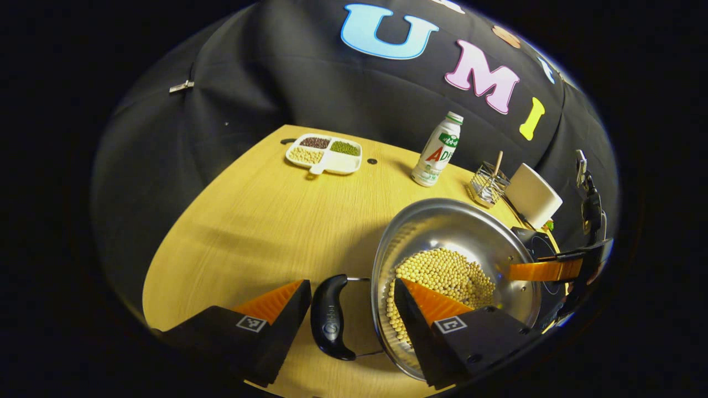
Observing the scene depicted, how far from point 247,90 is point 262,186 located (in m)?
0.437

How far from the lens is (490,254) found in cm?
22.1

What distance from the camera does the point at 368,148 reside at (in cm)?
48.5

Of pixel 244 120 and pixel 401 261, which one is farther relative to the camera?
pixel 244 120

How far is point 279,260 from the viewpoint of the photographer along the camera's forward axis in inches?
6.94

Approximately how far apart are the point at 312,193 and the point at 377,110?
421 mm

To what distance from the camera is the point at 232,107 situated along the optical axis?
1.327ft

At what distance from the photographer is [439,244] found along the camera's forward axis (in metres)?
0.242

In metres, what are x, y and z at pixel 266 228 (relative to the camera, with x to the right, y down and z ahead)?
(-0.110, 0.037, 0.204)

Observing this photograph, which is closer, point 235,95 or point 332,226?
point 332,226

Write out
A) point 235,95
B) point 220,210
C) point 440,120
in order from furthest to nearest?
point 440,120 > point 235,95 > point 220,210

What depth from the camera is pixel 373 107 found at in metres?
0.494

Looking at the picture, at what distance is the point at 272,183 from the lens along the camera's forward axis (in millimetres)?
271

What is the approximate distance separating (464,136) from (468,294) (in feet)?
2.072

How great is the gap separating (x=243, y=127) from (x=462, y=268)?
72.4 centimetres

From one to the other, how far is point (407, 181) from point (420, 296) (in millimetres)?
318

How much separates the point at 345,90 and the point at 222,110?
1.399 feet

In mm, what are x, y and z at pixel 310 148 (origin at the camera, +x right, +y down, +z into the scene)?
(-92, -130, 355)

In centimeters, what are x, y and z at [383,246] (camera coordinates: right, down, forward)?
(2.7, 4.5, 15.3)

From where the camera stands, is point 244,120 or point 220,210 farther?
point 244,120

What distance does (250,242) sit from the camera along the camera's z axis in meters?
0.181

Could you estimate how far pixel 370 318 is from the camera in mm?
147

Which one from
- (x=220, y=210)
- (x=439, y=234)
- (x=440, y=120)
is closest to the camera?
(x=220, y=210)
